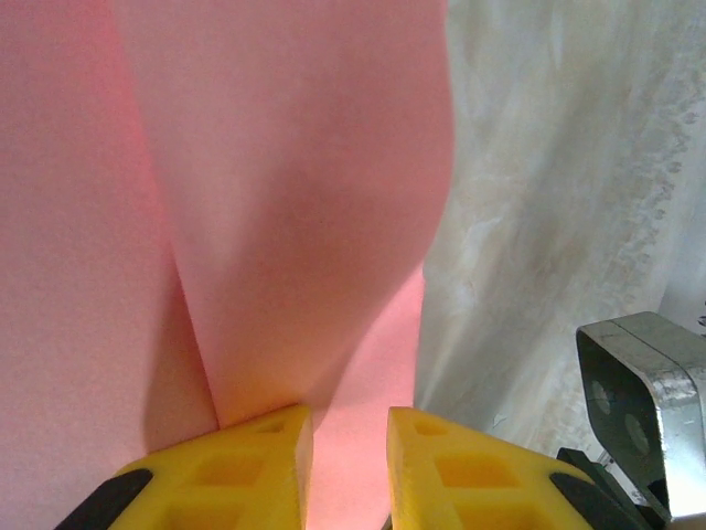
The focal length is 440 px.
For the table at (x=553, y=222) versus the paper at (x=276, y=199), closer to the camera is the paper.
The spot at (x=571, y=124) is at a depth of 0.15m.
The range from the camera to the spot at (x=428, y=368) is 0.13m.
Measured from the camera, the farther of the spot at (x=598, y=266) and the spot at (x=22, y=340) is the spot at (x=598, y=266).
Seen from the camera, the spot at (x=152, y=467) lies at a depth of 0.06m.
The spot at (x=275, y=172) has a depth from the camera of 0.07m.
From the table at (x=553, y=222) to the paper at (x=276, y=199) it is 0.14m.
